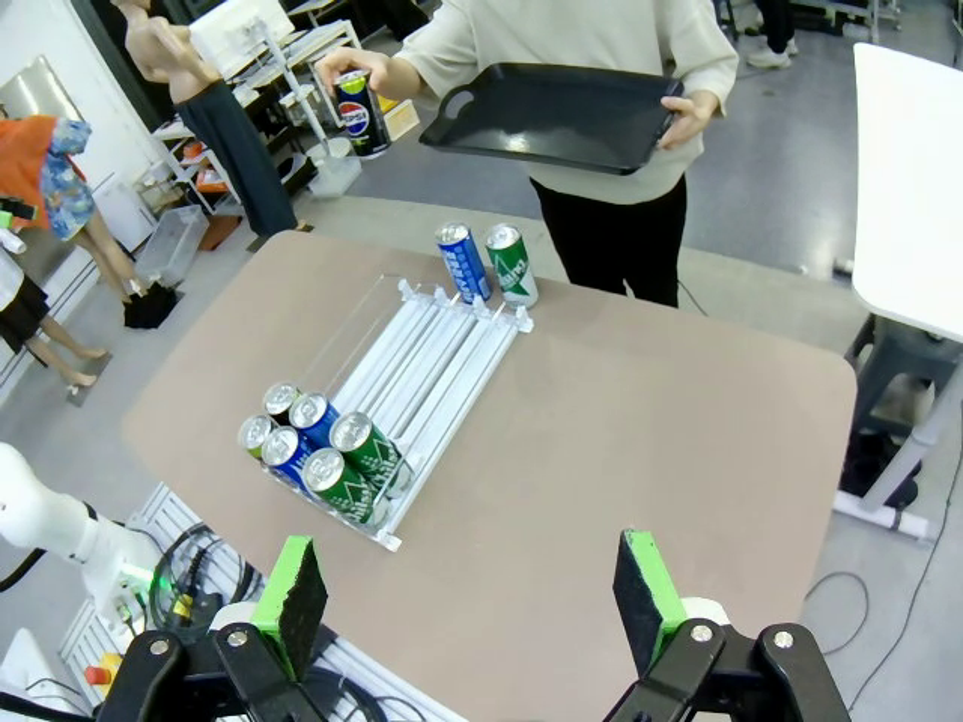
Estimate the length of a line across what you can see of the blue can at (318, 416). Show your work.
True span ≈ 4.6 cm
Endpoints: (304, 434), (329, 404)
Apparent span = √((329 - 304)² + (434 - 404)²) = 39 px
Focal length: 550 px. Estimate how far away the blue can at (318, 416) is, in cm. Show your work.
Distance from the camera = focal length × true span / apparent span = 550 × 4.6 / 39 = 64.9 cm
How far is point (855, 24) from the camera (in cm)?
295.8
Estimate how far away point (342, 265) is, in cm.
101.6
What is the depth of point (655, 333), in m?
0.72
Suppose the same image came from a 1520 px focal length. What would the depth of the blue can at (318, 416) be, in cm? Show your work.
Distance from the camera = focal length × true span / apparent span = 1520 × 4.6 / 39 = 179.3 cm
